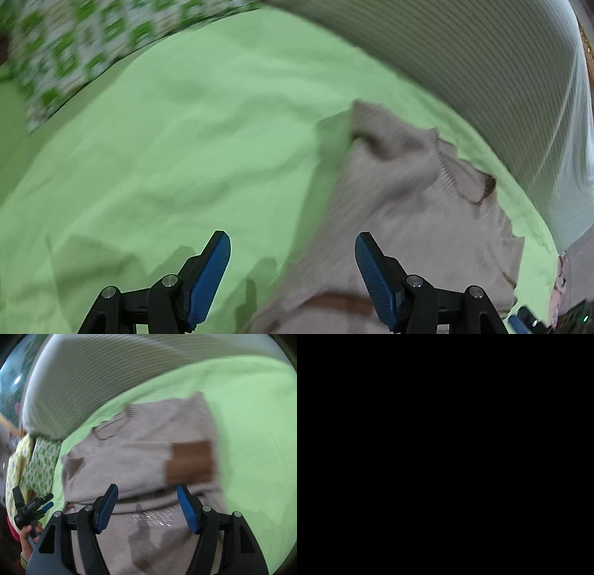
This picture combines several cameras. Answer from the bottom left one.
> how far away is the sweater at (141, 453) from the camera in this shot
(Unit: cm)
About 17.6 centimeters
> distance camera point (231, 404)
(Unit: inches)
About 5.5 inches
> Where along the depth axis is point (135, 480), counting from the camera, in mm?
About 159 millimeters
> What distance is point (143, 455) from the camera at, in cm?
About 17.3 centimeters
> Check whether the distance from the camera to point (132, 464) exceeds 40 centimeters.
Nope
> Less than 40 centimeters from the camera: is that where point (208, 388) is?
Yep
